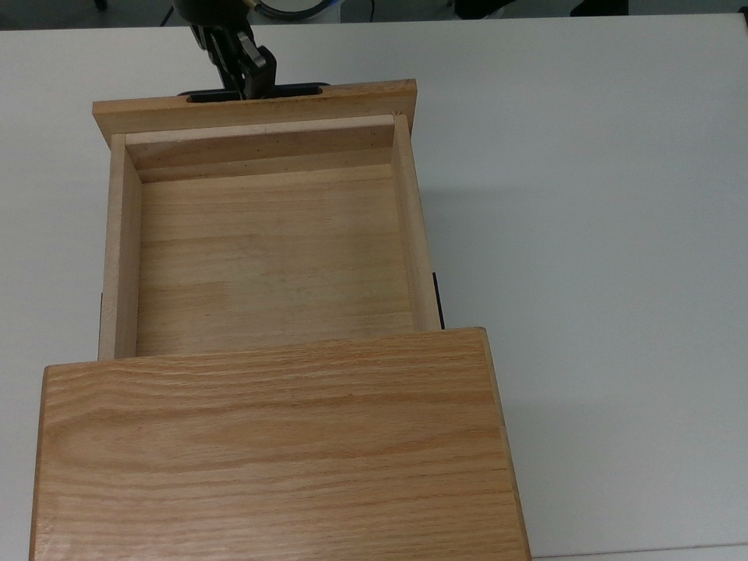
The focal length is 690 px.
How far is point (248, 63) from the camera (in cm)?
61.0
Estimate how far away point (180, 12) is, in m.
0.596
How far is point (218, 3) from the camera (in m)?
0.577
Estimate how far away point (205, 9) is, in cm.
58.0
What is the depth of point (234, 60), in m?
0.659
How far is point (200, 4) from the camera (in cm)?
57.6
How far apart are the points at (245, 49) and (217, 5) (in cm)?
4.6
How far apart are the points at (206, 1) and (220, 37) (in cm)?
5.3
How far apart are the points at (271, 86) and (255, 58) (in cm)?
5.1
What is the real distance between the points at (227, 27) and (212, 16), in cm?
1.9
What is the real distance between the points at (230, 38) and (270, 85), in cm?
6.5
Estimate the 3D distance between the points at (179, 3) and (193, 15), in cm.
1.4
